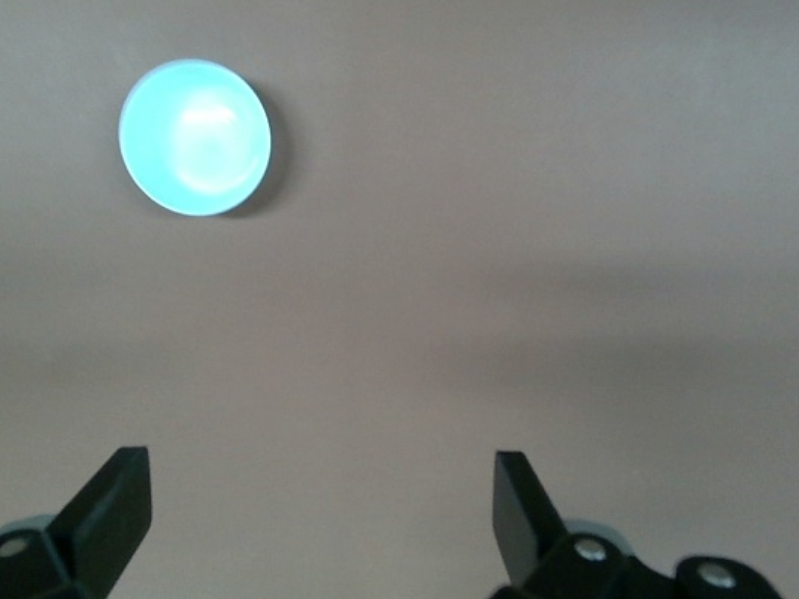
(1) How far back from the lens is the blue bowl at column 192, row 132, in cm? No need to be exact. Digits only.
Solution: 50
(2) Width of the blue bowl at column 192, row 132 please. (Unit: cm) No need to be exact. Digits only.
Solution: 12
